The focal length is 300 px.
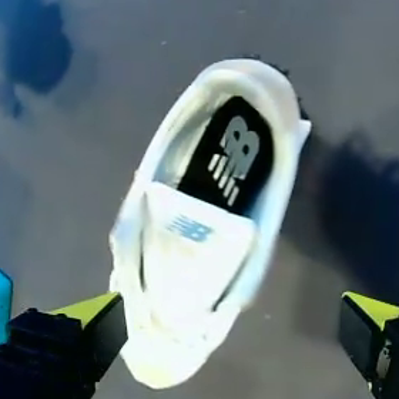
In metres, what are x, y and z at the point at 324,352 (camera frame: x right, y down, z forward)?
(0.122, 0.159, 0.260)

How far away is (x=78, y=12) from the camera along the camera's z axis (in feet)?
0.870

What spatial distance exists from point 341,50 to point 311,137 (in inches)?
3.34

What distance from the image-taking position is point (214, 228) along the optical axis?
0.163 meters

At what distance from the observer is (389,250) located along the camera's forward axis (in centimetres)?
23.3

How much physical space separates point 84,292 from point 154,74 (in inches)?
9.39

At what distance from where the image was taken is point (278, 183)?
16.8cm

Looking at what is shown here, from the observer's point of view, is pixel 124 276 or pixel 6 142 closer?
pixel 124 276

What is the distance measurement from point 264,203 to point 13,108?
1.017ft

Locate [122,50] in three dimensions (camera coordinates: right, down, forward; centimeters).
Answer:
(-7.9, -14.2, 26.1)

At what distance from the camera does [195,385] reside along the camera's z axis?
0.297 metres

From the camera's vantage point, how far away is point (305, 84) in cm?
23.0

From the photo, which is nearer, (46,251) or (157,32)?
(157,32)

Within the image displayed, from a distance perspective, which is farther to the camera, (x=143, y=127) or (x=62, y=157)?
(x=62, y=157)

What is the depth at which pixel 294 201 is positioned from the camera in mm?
247

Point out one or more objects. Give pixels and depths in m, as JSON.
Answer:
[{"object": "shoe", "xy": [207, 220], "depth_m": 0.165}]

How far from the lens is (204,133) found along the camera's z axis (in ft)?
0.654

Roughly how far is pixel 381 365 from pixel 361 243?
0.199 meters
